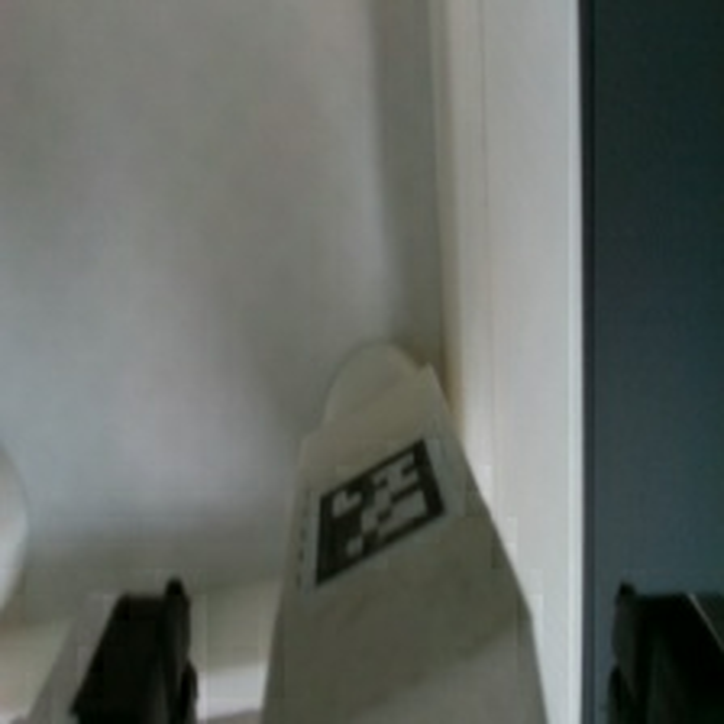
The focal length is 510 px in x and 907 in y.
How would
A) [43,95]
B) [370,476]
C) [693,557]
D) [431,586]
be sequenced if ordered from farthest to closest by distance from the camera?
[693,557] → [43,95] → [370,476] → [431,586]

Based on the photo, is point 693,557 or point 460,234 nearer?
point 460,234

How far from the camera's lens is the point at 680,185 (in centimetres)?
14.1

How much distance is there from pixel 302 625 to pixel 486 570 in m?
0.03

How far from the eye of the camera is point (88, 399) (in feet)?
0.45

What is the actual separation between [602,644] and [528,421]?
0.225 feet

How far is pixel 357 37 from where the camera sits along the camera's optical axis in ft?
0.42

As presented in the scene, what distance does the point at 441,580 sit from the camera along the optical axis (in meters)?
0.07

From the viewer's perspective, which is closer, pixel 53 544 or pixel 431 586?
pixel 431 586

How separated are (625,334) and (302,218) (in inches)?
3.66

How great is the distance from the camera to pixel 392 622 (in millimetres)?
68

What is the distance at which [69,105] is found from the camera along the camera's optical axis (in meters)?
0.13

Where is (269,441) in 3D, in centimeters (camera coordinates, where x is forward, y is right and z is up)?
(14.1, -2.7, -1.3)

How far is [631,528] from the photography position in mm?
154

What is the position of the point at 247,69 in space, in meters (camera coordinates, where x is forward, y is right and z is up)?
(0.129, -0.030, 0.041)

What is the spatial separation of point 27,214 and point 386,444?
0.325 ft

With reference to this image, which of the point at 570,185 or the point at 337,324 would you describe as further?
the point at 337,324

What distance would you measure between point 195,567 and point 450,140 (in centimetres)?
9.5

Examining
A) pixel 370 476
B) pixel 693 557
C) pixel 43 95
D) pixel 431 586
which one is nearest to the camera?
pixel 431 586

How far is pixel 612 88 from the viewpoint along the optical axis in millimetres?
137

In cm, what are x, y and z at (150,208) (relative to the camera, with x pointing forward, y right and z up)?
(13.2, -5.6, 2.1)

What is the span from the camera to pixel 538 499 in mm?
120

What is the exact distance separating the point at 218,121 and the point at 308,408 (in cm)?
4.8
